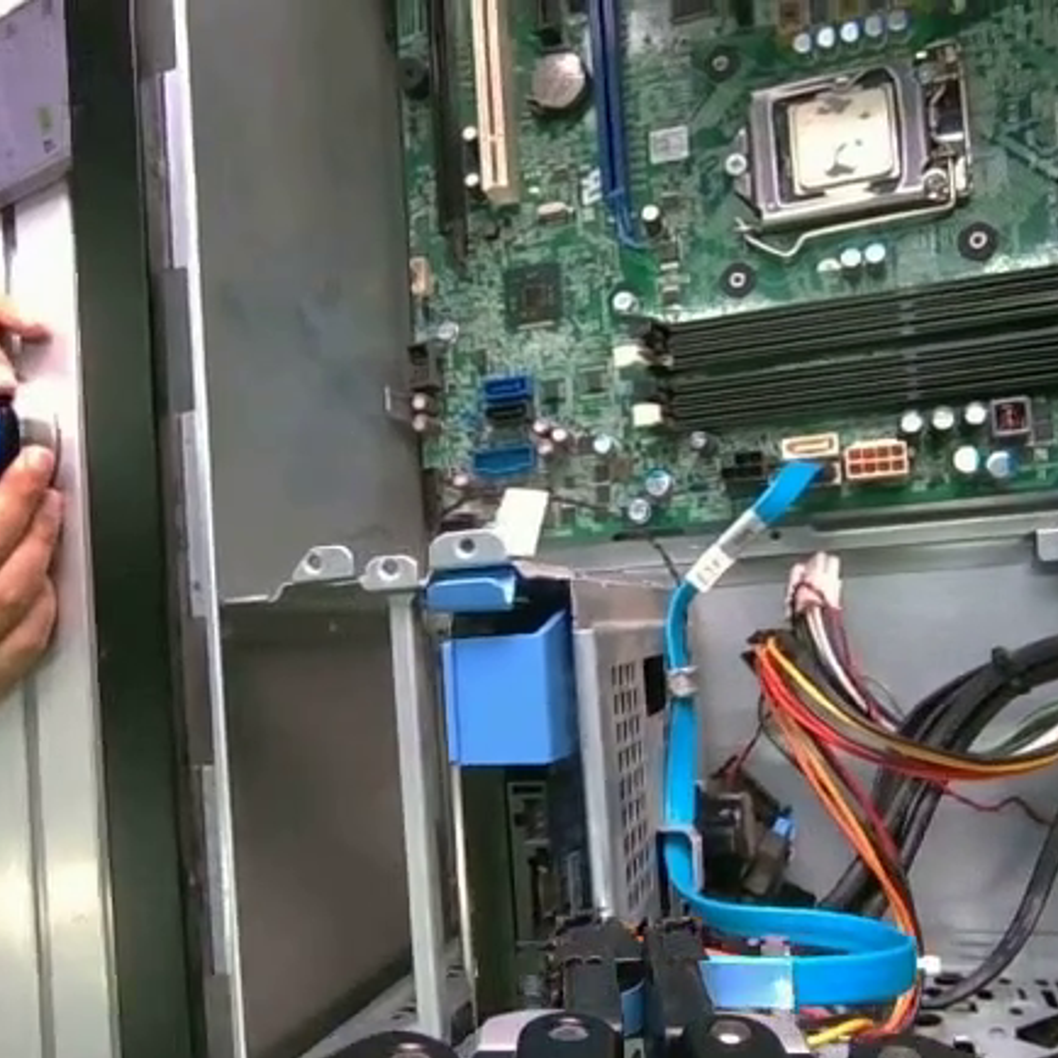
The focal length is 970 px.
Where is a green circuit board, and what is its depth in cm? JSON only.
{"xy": [542, 293], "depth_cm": 34.8}
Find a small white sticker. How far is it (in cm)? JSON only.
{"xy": [666, 145], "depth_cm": 33.5}
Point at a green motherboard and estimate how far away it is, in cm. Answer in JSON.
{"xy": [725, 237], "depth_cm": 32.9}
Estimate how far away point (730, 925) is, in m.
0.23
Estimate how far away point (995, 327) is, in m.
0.30
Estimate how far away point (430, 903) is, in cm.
20.8
